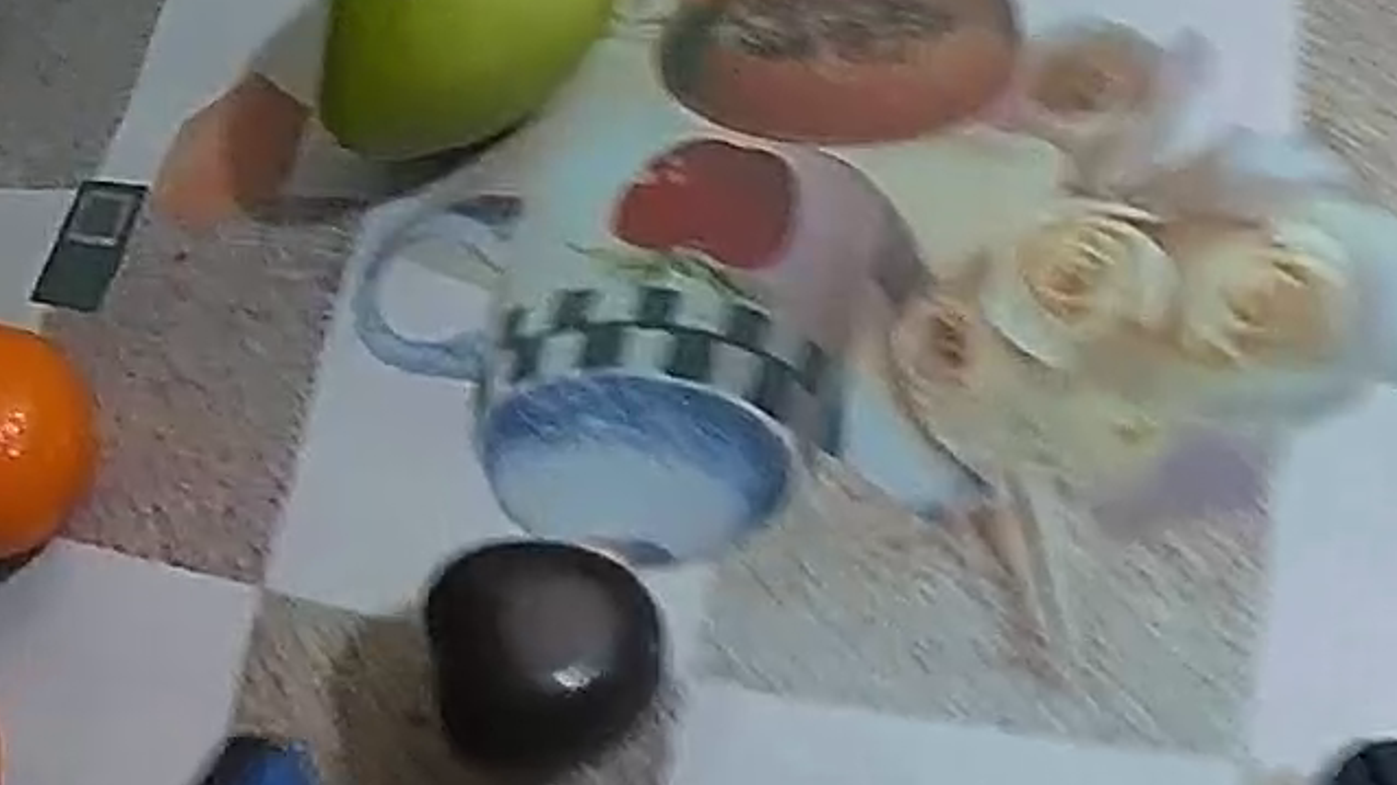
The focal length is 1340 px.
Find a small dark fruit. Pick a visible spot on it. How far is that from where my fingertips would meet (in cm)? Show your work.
Where the fingertips would meet: pixel (817, 757), depth: about 12.9 cm
Small dark fruit: pixel (543, 646), depth: about 14.5 cm
Ahead = object depth - fingertip depth = 14.5 - 12.9 = 1.6 cm
Right of the fingertips: about -3.0 cm
Down from the fingertips: about -0.8 cm
Distance = sqrt(ahead^2 + right^2 + down^2) = sqrt(1.6^2 + (-3.0)^2 + (-0.8)^2) = 3.5 cm
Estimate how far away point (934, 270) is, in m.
0.172
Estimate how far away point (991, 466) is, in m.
0.162
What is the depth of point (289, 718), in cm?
17.3
